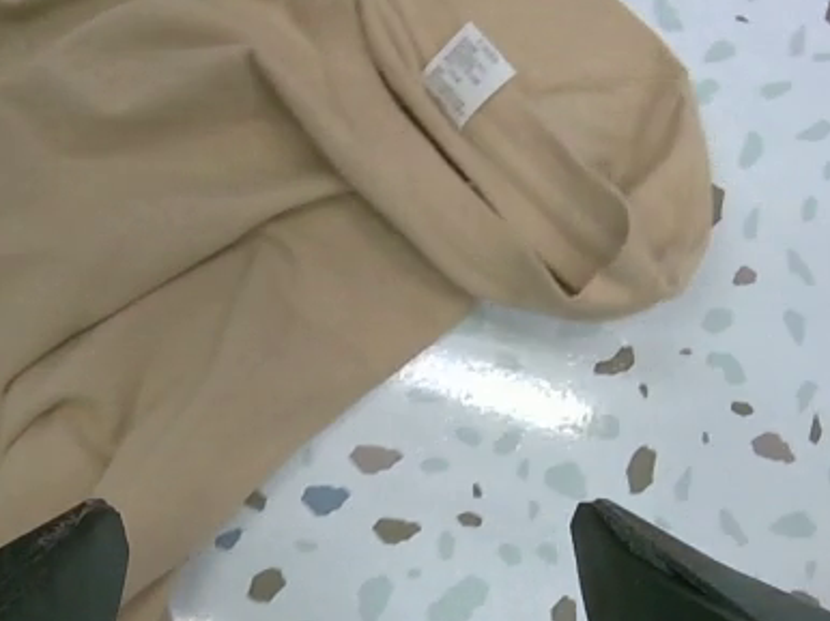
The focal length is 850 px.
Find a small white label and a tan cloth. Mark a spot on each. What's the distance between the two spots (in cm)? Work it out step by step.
Small white label: pixel (467, 71), depth ≈ 34.0 cm
Tan cloth: pixel (136, 196), depth ≈ 32.9 cm
Difference across the image ≈ 14.1 cm
Depth difference = 34.0 - 32.9 = 1.1 cm
Total distance = √(difference across the image² + depth difference²) = √(14.1² + 1.1²) = 14.1 cm
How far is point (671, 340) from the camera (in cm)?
36.5
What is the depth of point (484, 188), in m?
0.341
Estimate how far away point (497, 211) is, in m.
0.341
